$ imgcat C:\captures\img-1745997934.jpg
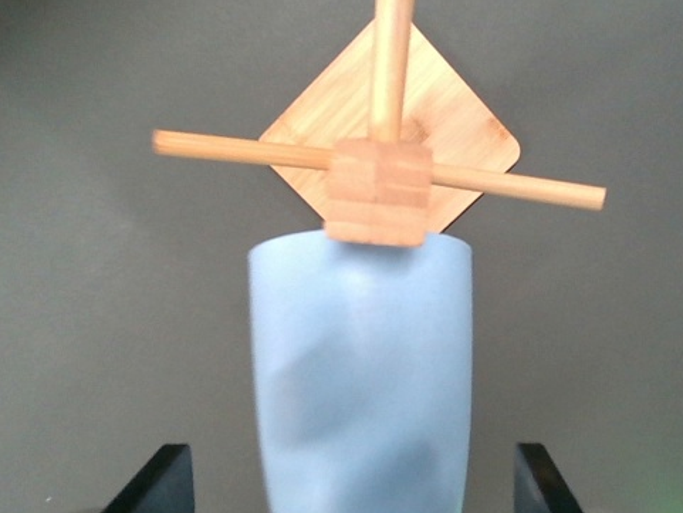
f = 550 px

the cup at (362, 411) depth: 0.149 metres
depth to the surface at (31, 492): 0.561 metres
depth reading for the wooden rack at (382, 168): 0.145 metres
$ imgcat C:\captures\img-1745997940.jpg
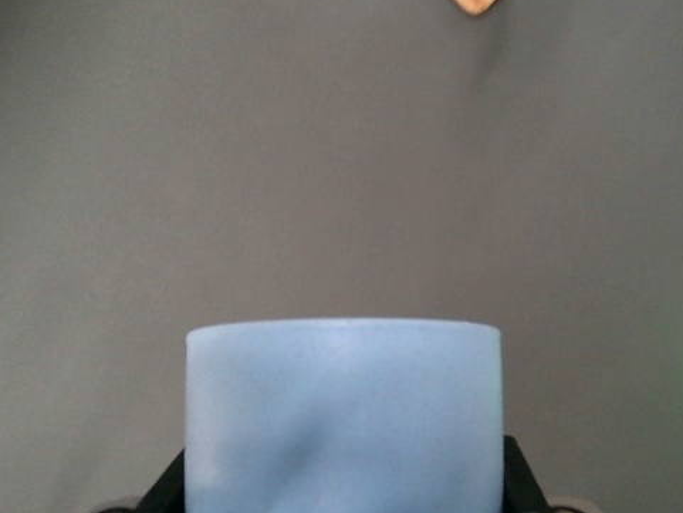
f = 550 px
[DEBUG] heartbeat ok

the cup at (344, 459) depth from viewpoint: 0.103 metres
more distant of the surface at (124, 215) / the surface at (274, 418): the surface at (124, 215)
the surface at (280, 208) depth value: 0.529 metres
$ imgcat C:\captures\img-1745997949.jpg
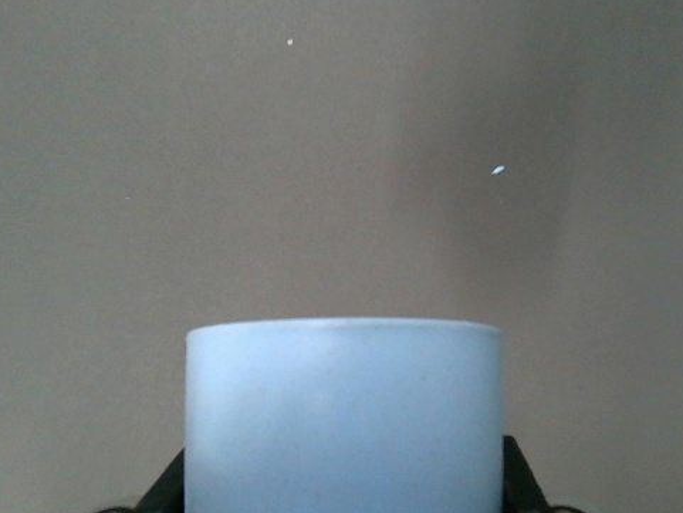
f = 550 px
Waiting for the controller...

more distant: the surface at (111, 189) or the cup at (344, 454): the surface at (111, 189)
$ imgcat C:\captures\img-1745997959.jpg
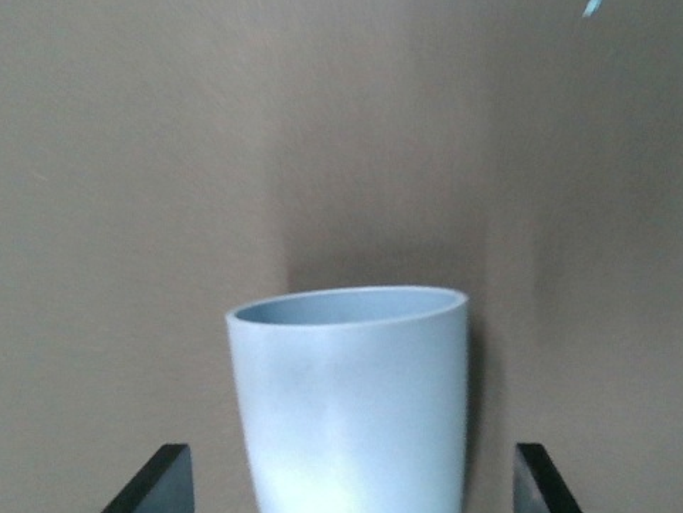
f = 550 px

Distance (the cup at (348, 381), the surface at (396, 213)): 0.086 metres
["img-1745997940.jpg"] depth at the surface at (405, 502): 0.105 metres
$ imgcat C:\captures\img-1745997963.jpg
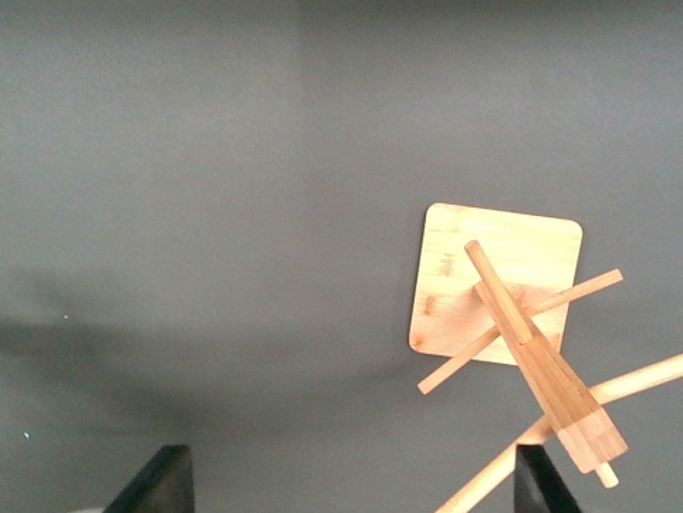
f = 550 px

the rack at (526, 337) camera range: 0.348 metres
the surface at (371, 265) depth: 0.584 metres
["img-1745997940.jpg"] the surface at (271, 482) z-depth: 0.105 metres
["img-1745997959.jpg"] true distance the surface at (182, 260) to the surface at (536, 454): 0.158 metres
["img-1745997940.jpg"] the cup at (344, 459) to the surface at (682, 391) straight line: 0.580 metres
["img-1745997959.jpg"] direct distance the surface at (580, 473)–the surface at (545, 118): 0.142 metres
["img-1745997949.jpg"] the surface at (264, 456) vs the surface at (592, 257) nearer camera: the surface at (264, 456)
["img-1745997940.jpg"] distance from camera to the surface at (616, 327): 0.534 metres
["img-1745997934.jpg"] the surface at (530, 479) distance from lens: 0.127 metres
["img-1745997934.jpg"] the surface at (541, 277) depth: 0.474 metres
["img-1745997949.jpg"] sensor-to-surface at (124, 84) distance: 0.351 metres
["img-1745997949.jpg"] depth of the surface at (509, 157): 0.348 metres
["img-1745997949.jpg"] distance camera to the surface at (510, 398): 0.360 metres
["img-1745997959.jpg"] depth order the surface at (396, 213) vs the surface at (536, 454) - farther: the surface at (396, 213)
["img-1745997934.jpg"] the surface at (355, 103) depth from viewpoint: 0.446 metres
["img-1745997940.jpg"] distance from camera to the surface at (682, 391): 0.548 metres
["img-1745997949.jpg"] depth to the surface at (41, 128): 0.354 metres
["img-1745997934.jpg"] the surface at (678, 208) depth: 0.452 metres
